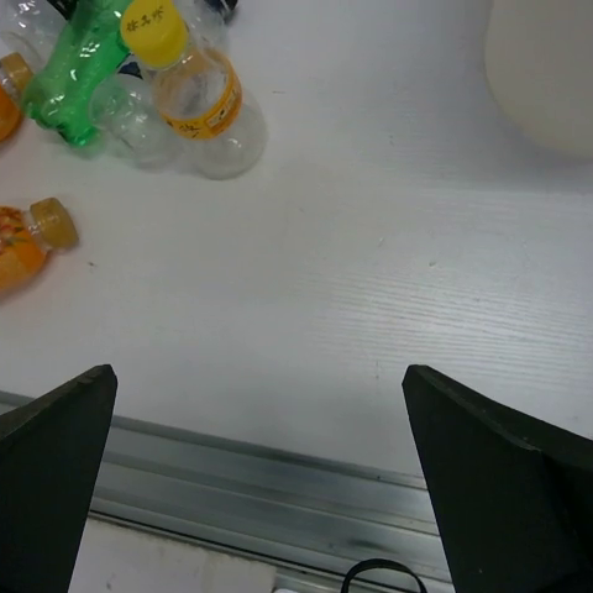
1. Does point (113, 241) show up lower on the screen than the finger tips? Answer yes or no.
No.
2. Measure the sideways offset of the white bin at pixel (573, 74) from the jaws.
Something like 19.8 cm right.
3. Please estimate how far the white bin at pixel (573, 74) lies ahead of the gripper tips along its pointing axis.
Looks like 22.2 cm.
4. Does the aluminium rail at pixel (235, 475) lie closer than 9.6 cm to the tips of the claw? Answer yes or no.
no
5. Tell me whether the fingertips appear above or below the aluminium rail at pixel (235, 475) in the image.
In the image, the fingertips are above the aluminium rail at pixel (235, 475).
